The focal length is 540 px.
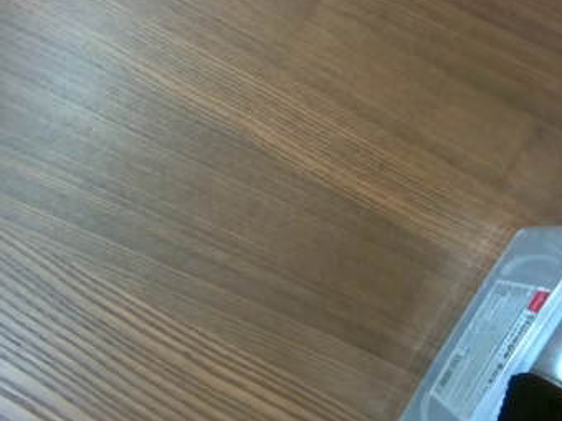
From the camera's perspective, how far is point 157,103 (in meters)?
0.336

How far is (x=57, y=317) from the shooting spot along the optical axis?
0.332 meters

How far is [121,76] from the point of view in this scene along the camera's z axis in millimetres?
333

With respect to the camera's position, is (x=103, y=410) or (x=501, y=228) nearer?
(x=103, y=410)

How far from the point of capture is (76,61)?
331 millimetres

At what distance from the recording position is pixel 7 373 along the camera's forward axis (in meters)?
0.329

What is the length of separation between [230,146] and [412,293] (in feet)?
0.494

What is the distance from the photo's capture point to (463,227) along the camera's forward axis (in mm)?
355

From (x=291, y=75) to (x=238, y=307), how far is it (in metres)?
0.152

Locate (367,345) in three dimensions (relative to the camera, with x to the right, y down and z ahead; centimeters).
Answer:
(5.6, 8.8, 35.0)

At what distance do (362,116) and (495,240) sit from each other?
0.119 m

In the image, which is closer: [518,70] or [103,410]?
[103,410]

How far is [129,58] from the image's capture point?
1.095ft

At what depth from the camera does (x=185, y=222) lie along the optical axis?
33.8 centimetres

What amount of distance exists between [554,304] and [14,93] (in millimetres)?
325

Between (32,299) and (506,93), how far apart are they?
1.091 ft

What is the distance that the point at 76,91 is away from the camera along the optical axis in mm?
331

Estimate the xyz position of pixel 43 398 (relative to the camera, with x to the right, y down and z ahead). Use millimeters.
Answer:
(-150, 120, 331)

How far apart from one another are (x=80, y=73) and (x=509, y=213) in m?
0.291

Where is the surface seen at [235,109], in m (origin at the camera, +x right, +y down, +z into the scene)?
(-0.029, -0.064, 0.340)
